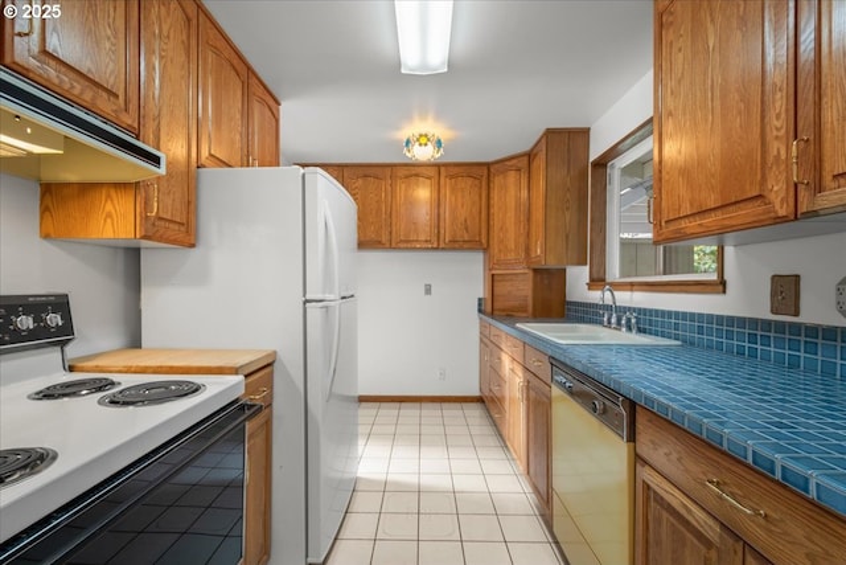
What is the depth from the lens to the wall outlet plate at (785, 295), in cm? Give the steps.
Edges: (786, 274), (786, 316)
Real size parallel to the image plane ≈ 13.9 cm
Apparent size = 316 − 274 = 42 px
Focal length ≈ 390 px
Depth = focal length × real size ÷ apparent size = 390 × 13.9 ÷ 42 = 129.1 cm
